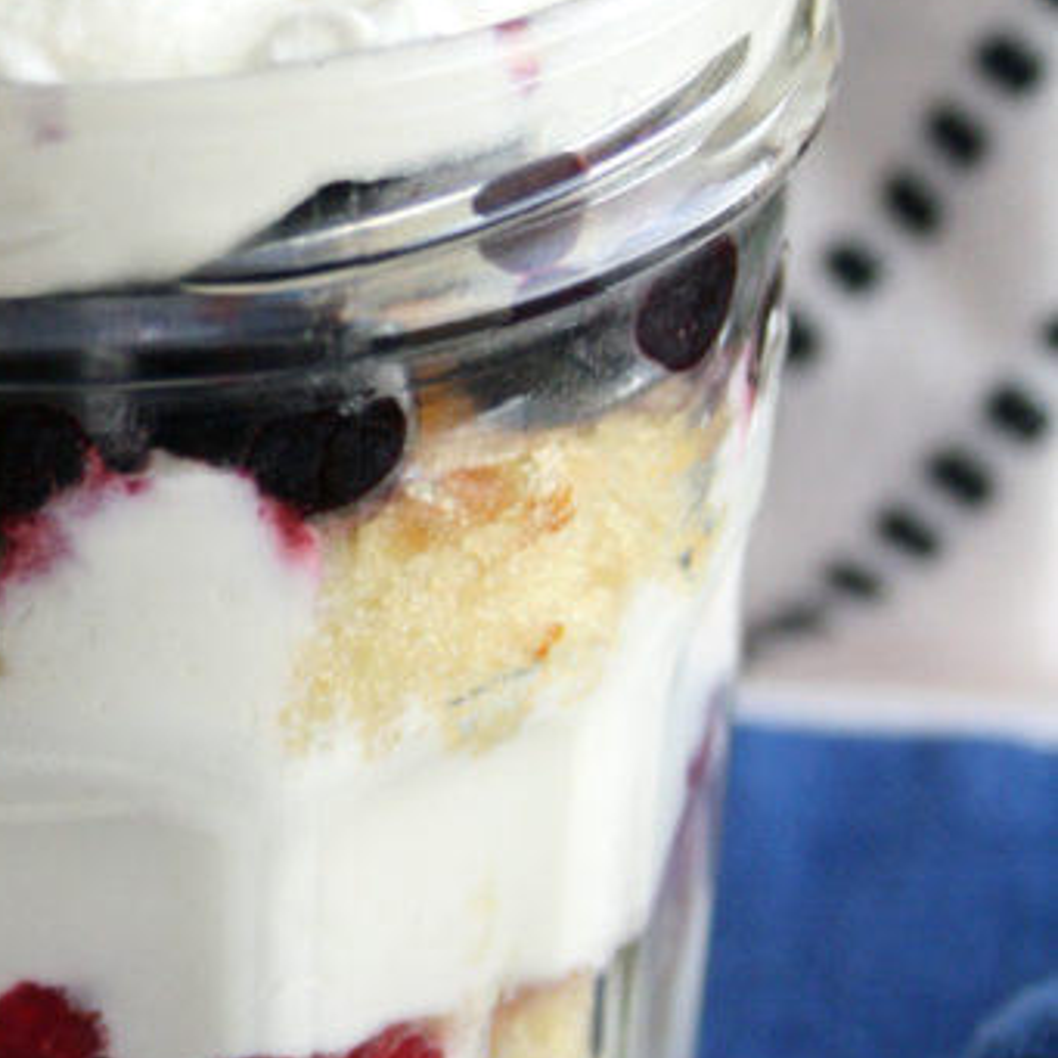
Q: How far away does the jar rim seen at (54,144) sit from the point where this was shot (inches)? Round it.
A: 10 in.
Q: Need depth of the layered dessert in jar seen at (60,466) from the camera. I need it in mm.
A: 269 mm.
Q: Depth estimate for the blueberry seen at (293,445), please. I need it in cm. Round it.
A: 27 cm.
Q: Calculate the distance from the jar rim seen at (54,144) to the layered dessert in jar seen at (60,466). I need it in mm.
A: 18 mm.
